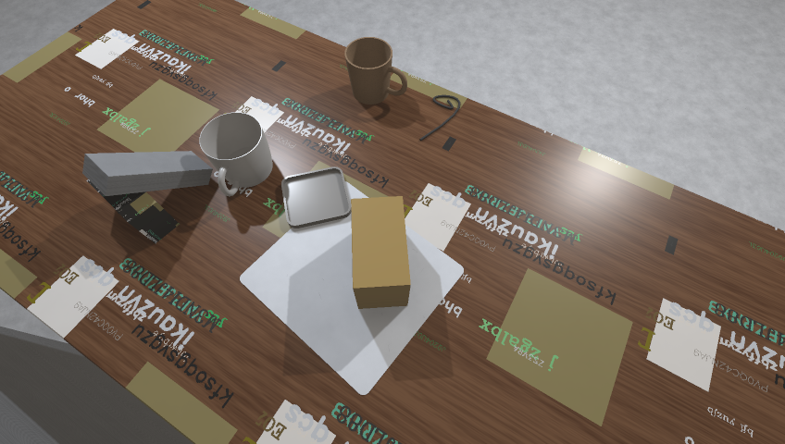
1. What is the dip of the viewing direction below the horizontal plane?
62 deg
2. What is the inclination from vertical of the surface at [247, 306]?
90 deg
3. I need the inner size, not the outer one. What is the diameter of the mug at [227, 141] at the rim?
9.4 centimetres
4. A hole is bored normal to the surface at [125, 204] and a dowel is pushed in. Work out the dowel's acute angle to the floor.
90 deg
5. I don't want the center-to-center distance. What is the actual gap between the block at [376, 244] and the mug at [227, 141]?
18.2 centimetres
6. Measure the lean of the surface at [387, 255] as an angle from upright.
90 deg
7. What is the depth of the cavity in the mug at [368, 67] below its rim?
8.5 centimetres
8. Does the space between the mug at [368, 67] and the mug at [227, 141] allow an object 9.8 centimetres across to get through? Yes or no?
yes
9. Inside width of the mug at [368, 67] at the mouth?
8.0 centimetres
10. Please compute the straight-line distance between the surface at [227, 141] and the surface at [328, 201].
20.7 centimetres
